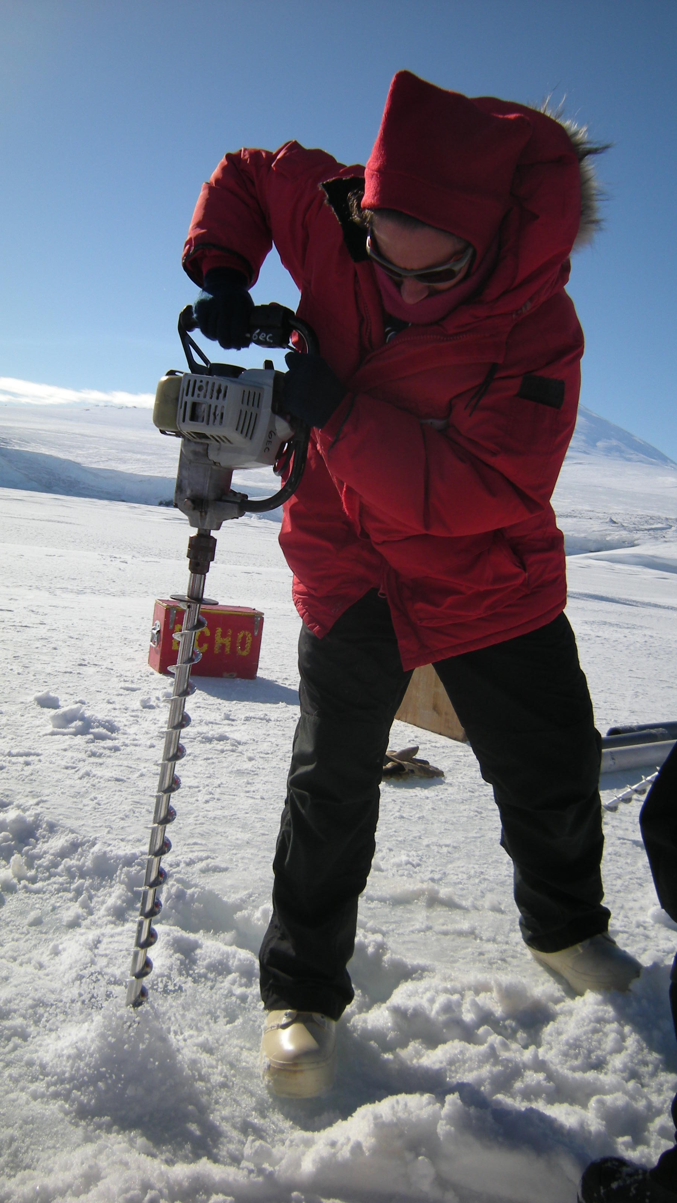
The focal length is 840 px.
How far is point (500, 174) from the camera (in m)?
1.195
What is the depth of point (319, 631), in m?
1.387
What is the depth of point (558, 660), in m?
1.402
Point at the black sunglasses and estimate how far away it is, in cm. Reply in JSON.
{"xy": [418, 273], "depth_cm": 121.1}
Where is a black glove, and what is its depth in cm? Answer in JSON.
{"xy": [224, 307], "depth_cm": 134.7}
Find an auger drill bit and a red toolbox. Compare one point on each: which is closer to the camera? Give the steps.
Auger drill bit: pixel (170, 761), depth ~ 129.4 cm
Red toolbox: pixel (212, 641), depth ~ 309.2 cm
Comparison: 129.4 < 309.2
Closer to the camera: auger drill bit
